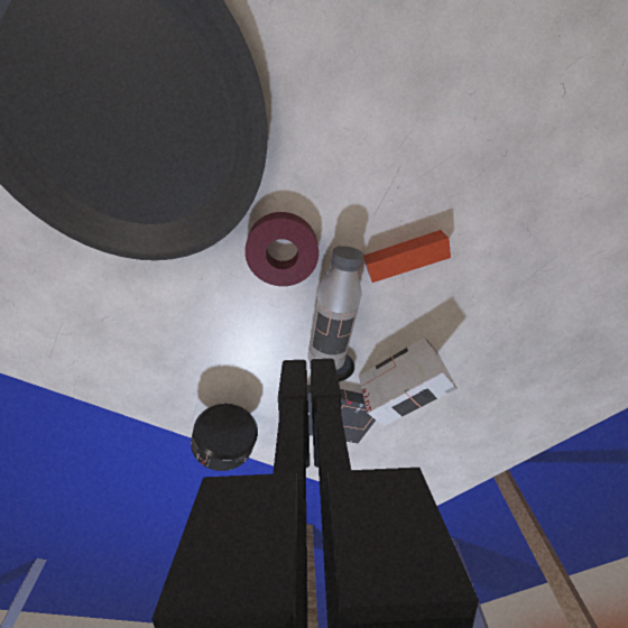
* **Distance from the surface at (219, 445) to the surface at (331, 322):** 22 centimetres
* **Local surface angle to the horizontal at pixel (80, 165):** 0 degrees
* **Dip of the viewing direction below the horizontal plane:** 54 degrees
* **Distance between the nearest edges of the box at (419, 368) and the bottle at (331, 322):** 6 centimetres
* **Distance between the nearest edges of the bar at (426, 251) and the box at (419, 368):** 12 centimetres
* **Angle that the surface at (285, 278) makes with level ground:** 0 degrees
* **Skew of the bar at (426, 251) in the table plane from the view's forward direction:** 76 degrees
